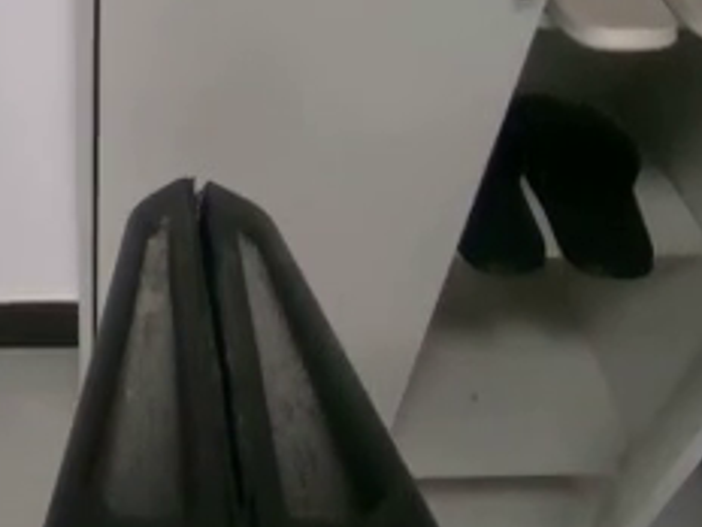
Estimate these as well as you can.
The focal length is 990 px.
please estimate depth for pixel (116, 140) 628 millimetres from the camera.
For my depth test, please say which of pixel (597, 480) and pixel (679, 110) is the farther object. Looks like pixel (597, 480).
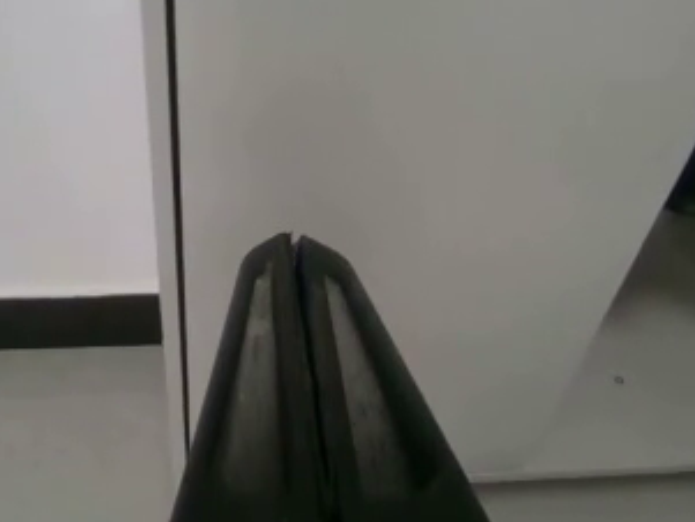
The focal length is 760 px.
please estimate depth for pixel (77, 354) 842 millimetres from the camera.
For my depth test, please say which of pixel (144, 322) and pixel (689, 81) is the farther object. Looks like pixel (144, 322).
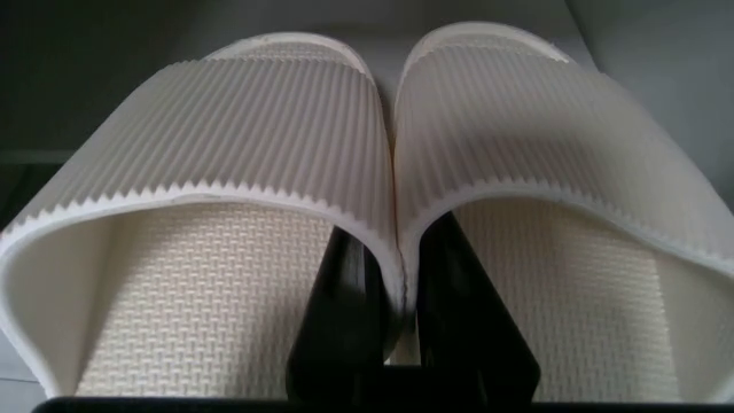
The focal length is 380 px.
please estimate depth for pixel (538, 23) 252 millimetres from the camera.
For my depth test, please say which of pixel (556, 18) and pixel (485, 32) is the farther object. Looks like pixel (556, 18).
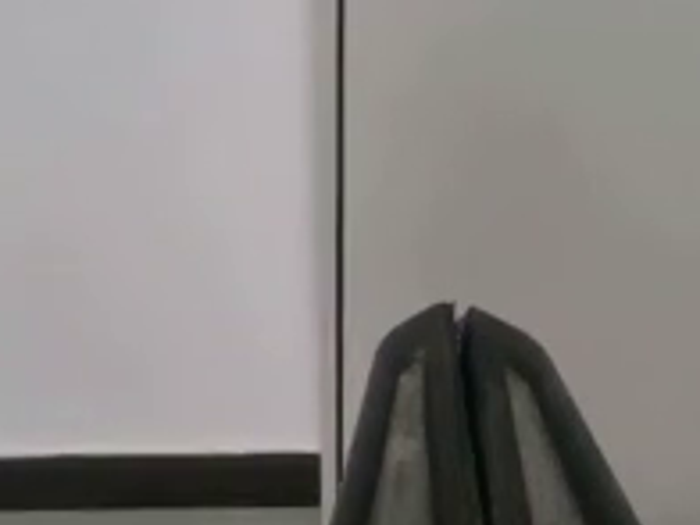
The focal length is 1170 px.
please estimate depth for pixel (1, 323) 1086 millimetres from the camera.
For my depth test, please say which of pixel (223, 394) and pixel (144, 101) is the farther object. Looks like pixel (223, 394).
